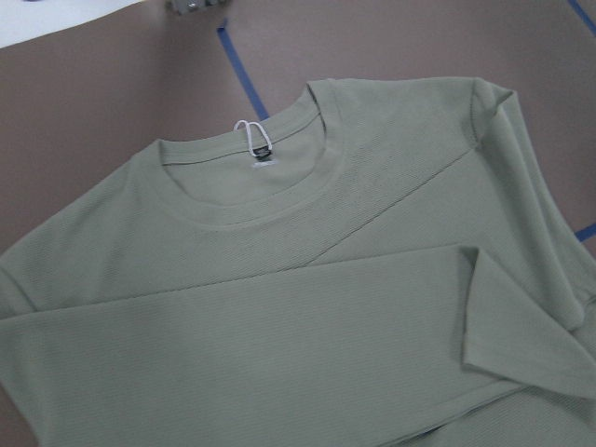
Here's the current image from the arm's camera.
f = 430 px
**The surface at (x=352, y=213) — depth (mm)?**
From where the picture was taken, the surface at (x=352, y=213) is about 396 millimetres away.

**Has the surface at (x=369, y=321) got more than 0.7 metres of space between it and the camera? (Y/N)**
N.

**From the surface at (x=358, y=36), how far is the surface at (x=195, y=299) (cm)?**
The actual distance between the surface at (x=358, y=36) and the surface at (x=195, y=299) is close to 32.1 centimetres.

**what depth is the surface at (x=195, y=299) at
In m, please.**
In camera coordinates, the surface at (x=195, y=299) has a depth of 0.359 metres.

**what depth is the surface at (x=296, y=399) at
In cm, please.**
From where the picture was taken, the surface at (x=296, y=399) is about 33.8 centimetres away.

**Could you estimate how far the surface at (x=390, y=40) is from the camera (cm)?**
From the lens, the surface at (x=390, y=40) is about 46.6 centimetres away.

